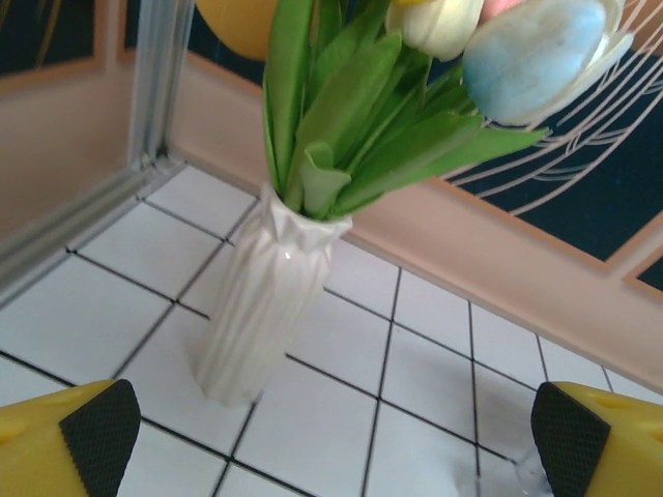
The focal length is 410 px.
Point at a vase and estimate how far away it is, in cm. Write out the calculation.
Position in the image: (264, 300)
Edge pixels: (221, 281), (302, 317)
Size in the image = √((302 - 221)² + (317 - 281)²) = 89 px
Physical size ≈ 5.4 cm
Depth = focal length × physical size / size in the image = 410 × 5.4 / 89 = 24.9 cm
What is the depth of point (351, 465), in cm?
31.1
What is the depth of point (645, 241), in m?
0.471
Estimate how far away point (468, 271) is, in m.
0.546
